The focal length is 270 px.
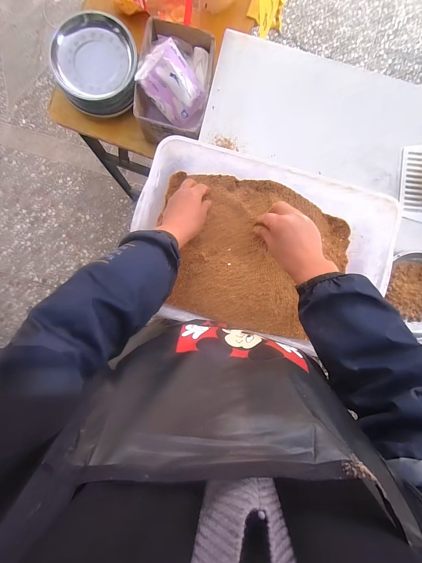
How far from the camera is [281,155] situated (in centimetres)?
57.8

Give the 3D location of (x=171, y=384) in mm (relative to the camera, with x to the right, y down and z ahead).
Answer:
(-35, 91, 237)

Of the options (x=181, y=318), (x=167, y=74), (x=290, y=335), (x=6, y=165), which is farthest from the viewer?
(x=6, y=165)

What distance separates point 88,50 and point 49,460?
0.823 m

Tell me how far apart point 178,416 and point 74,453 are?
0.071 metres

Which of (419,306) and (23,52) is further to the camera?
(23,52)

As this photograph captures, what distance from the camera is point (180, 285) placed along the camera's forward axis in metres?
0.475

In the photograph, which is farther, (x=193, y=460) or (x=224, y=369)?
(x=224, y=369)

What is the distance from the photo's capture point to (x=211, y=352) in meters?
0.287

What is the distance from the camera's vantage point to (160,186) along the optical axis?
1.503ft

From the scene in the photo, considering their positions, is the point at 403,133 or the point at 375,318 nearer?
the point at 375,318

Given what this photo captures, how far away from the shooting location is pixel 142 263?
338 millimetres

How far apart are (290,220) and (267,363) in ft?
0.655

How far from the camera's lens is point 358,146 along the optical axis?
22.18 inches

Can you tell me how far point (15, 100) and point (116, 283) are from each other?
1.843 m

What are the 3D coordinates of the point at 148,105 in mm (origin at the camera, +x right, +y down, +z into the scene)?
(-144, -408, 619)

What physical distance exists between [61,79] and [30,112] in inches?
46.37

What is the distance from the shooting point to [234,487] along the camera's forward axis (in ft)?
0.514

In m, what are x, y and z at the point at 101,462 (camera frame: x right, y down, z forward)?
(-0.067, 0.111, 0.164)

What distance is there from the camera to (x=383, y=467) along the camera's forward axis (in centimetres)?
21.6

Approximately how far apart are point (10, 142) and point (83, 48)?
1199 millimetres

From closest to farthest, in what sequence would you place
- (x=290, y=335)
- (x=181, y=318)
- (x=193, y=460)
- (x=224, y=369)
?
(x=193, y=460), (x=224, y=369), (x=181, y=318), (x=290, y=335)

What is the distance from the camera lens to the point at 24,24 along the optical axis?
1529mm
